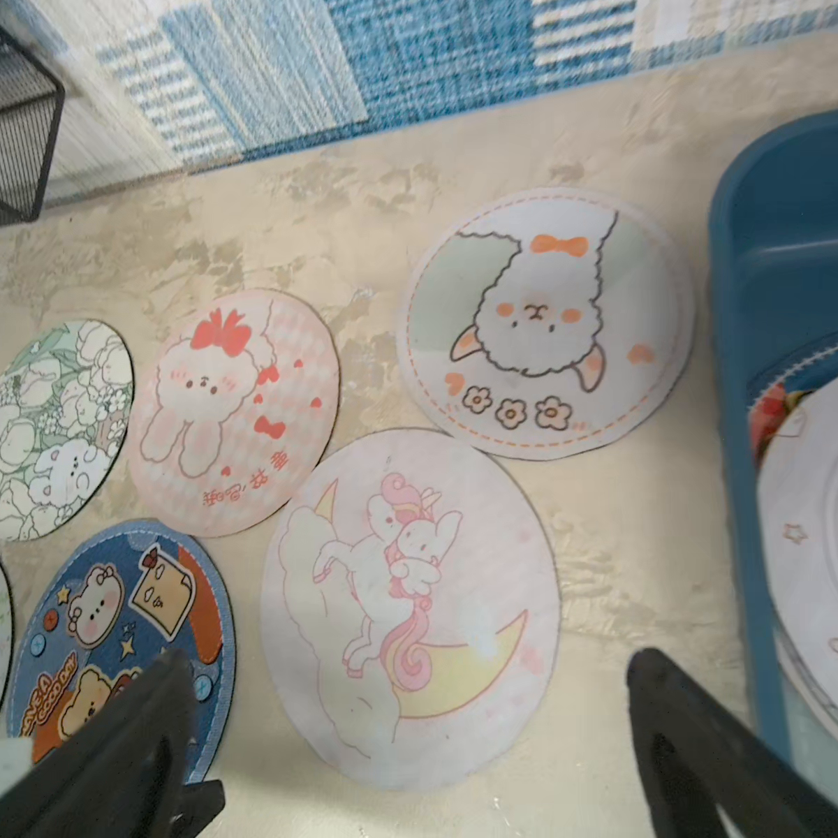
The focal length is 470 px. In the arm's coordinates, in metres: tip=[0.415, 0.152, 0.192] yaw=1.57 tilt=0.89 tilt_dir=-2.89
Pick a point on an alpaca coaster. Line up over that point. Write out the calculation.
Alpaca coaster: pixel (547, 312)
Where the gripper would land: (510, 648)
Gap right in the picture ≈ 0.037 m
Gap up in the picture ≈ 0.182 m
Picture right, in the arm's axes = (cos(yaw), sin(yaw)) = (cos(1.57), sin(1.57)) = (0.001, 1.000)
Picture up, in the arm's axes = (-sin(yaw), cos(yaw)) = (-1.000, 0.001)
Move = gap right × picture right + gap up × picture up = 0.037 × (0.001, 1.000) + 0.182 × (-1.000, 0.001) = (-0.182, 0.037) m
Target = tip + move = (0.415, 0.152) + (-0.182, 0.037) = (0.233, 0.189) m
Length of the move = √((-0.182)² + 0.037²) = 0.186 m
Already lined up (within 0.02 m)? 0.186 ≥ 0.02, so no
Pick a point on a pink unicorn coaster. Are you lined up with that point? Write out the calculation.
Pink unicorn coaster: pixel (408, 591)
Where the gripper would land: (510, 648)
Gap right in the picture ≈ -0.057 m
Gap up in the picture ≈ 0.027 m
Picture right, in the arm's axes = (cos(yaw), sin(yaw)) = (cos(1.57), sin(1.57)) = (0.001, 1.000)
Picture up, in the arm's axes = (-sin(yaw), cos(yaw)) = (-1.000, 0.001)
Move = gap right × picture right + gap up × picture up = -0.057 × (0.001, 1.000) + 0.027 × (-1.000, 0.001) = (-0.027, -0.057) m
Target = tip + move = (0.415, 0.152) + (-0.027, -0.057) = (0.388, 0.095) m
Length of the move = √((-0.027)² + (-0.057)²) = 0.063 m
Lined up (within 0.02 m)? 0.063 ≥ 0.02, so no
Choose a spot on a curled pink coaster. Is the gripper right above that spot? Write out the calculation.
Curled pink coaster: pixel (235, 397)
Where the gripper would land: (510, 648)
Gap right in the picture ≈ -0.190 m
Gap up in the picture ≈ 0.155 m
Picture right, in the arm's axes = (cos(yaw), sin(yaw)) = (cos(1.57), sin(1.57)) = (0.001, 1.000)
Picture up, in the arm's axes = (-sin(yaw), cos(yaw)) = (-1.000, 0.001)
Move = gap right × picture right + gap up × picture up = -0.190 × (0.001, 1.000) + 0.155 × (-1.000, 0.001) = (-0.155, -0.190) m
Target = tip + move = (0.415, 0.152) + (-0.155, -0.190) = (0.260, -0.038) m
Length of the move = √((-0.155)² + (-0.190)²) = 0.245 m
Lined up (within 0.02 m)? 0.245 ≥ 0.02, so no
